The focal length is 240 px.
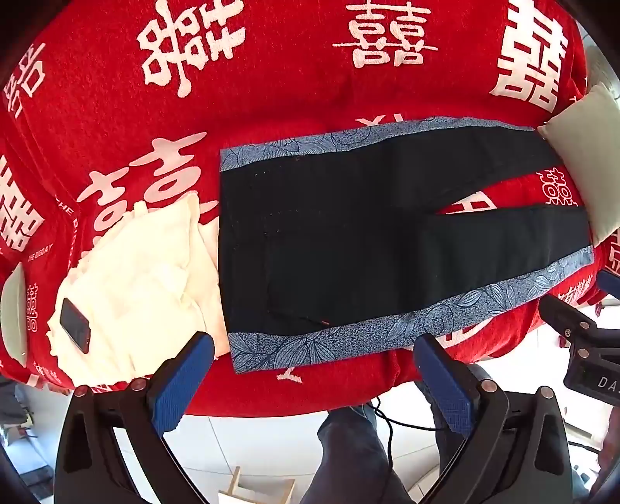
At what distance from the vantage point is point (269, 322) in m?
0.305

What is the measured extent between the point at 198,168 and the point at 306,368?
1.329 feet

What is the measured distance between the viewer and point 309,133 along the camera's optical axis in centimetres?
41.3

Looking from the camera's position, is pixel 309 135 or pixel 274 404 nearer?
pixel 274 404

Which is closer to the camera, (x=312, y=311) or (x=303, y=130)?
(x=312, y=311)

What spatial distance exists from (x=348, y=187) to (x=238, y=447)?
1057 mm

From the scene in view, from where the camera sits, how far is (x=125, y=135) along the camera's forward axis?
1.019 ft

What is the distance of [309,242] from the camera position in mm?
336

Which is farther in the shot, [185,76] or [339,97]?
[339,97]

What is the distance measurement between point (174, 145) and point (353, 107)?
1.223ft

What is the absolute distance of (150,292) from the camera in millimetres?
329

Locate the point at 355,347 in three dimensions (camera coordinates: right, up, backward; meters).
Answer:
(0.057, -0.110, -0.298)

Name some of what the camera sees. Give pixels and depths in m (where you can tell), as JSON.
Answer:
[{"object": "dark phone", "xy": [76, 324]}, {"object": "red blanket", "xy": [271, 97], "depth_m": 0.349}, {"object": "cream folded cloth", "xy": [136, 287], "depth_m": 0.335}]

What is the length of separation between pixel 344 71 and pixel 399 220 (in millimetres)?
279

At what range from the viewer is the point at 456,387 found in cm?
6.8

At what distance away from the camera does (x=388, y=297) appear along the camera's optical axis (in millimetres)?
305

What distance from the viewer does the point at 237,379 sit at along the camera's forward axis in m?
0.310

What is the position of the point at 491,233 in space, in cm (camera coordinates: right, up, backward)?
(28.7, 4.9, -30.2)
